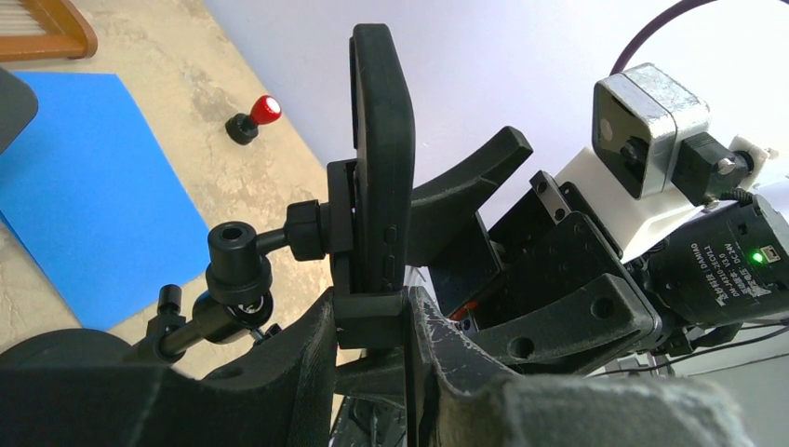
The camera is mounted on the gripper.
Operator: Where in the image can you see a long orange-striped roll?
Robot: Not found.
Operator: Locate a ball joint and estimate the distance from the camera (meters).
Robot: (237, 257), 0.162 meters
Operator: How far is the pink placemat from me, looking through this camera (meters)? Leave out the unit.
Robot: Can't see any pink placemat.
